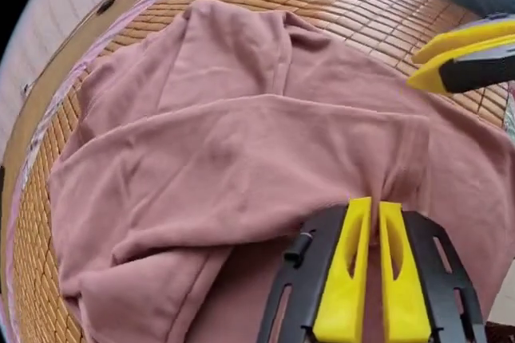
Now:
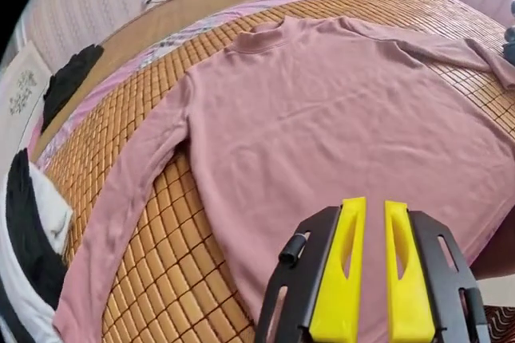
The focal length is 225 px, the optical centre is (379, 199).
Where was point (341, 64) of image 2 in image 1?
[196, 79]
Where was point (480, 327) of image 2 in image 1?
on the gripper
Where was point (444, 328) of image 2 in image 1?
on the gripper
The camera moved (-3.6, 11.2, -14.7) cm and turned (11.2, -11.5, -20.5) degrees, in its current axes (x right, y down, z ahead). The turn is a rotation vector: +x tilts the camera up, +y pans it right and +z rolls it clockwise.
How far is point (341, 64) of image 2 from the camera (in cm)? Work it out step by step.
In image 1: (196, 79)
Lens distortion: too large to triangulate
Depth ≈ 38.8 cm
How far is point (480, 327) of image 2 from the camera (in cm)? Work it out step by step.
In image 1: it moves with the camera, so can't triangulate
Depth ≈ 6.2 cm
